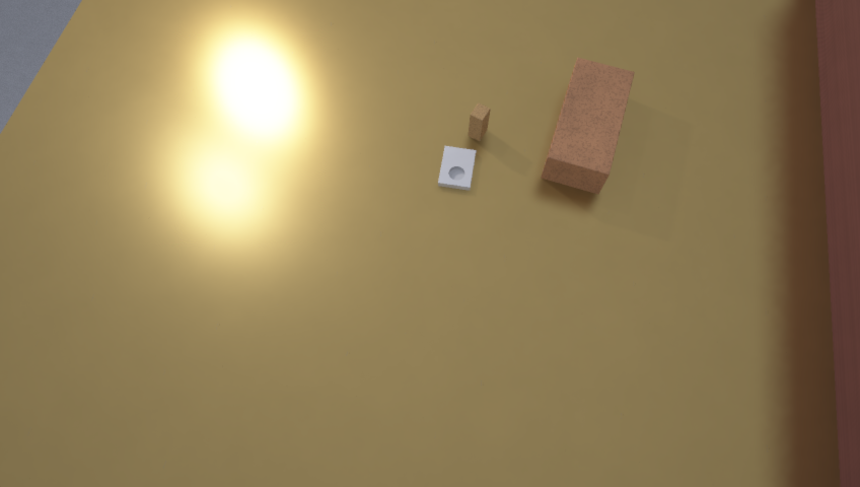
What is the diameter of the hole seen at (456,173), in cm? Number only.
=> 2.4
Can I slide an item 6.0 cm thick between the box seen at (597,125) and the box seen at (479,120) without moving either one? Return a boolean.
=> True
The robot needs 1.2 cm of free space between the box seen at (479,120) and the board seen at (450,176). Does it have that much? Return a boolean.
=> True
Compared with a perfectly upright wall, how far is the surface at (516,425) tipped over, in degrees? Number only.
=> 90
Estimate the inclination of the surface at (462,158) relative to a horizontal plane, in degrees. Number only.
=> 0
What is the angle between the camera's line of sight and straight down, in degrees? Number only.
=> 24
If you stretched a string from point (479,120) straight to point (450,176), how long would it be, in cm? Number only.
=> 9.3
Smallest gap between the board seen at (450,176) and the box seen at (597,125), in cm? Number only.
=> 10.3
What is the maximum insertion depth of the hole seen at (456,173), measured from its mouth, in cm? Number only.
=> 0.8
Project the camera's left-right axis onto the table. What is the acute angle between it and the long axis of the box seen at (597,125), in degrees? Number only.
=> 71
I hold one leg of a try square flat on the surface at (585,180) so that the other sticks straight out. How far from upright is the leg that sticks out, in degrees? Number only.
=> 90
